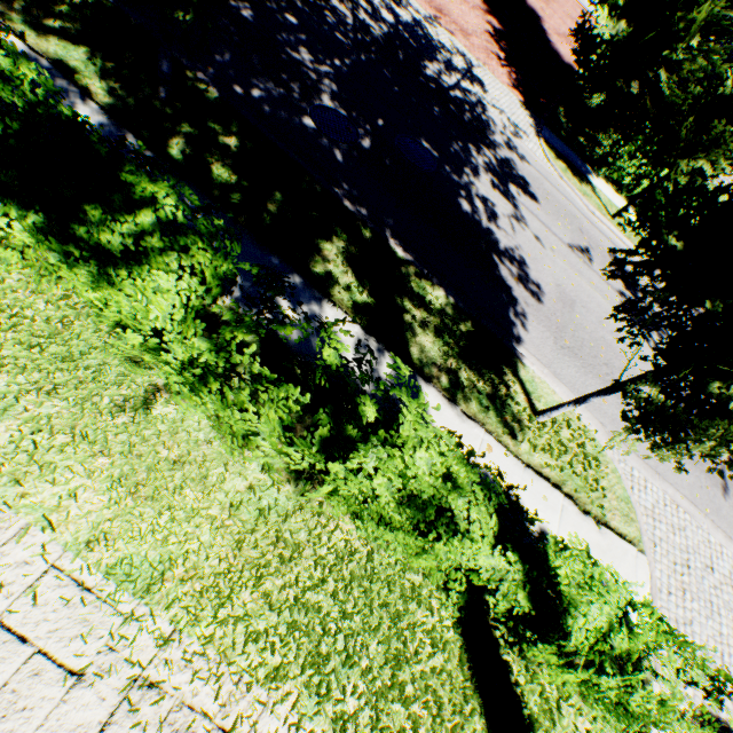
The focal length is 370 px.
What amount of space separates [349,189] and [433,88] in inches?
264

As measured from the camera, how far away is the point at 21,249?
139 inches

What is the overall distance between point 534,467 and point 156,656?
5290 millimetres

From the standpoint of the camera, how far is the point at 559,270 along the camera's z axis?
31.1 feet

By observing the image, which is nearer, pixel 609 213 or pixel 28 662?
pixel 28 662

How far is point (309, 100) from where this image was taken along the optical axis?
773 cm

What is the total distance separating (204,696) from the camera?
307 cm

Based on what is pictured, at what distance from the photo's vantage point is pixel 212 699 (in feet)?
10.1

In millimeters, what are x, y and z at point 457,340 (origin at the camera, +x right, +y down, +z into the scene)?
(1576, -446, 6344)

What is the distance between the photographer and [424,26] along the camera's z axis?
1291 centimetres

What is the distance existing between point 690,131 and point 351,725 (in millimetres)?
14648

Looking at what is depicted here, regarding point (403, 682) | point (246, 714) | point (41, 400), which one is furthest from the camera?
point (403, 682)

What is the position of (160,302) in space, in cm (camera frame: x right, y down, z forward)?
(-163, -50, 290)

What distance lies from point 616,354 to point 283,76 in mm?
9799

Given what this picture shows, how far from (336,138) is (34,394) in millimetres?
6927

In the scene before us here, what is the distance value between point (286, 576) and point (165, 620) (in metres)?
1.09

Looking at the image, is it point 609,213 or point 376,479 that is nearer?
point 376,479

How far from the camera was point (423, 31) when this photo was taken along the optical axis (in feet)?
41.3

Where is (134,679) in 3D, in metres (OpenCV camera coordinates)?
(-1.86, 2.51, 2.93)

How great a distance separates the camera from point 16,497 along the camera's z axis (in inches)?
122

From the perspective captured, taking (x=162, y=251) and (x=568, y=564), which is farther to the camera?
(x=568, y=564)

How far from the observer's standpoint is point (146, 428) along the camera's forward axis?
373 centimetres

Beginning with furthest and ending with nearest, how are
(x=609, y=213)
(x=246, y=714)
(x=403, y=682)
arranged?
(x=609, y=213)
(x=403, y=682)
(x=246, y=714)
